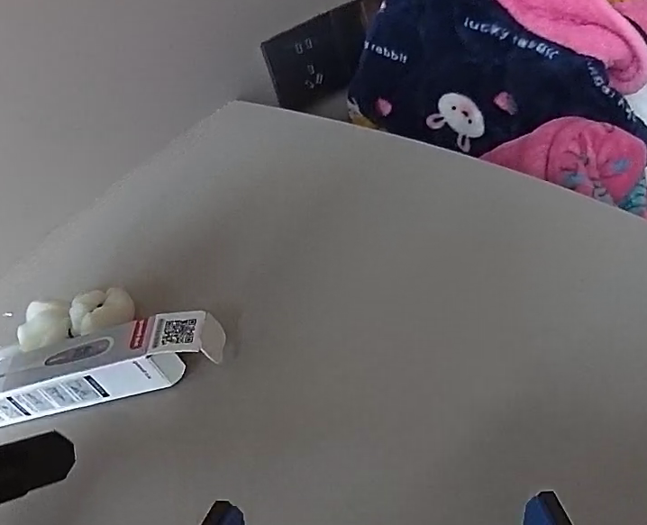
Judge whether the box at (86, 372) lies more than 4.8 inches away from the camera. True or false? true
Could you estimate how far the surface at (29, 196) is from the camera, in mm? About 395 millimetres.
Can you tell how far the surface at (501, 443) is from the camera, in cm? It's about 18.8 centimetres away.
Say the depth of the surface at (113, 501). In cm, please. Roughly 21.3 centimetres from the viewpoint.
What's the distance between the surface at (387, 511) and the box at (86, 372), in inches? Roughly 6.0 inches in a straight line.
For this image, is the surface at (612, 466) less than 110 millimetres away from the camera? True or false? false
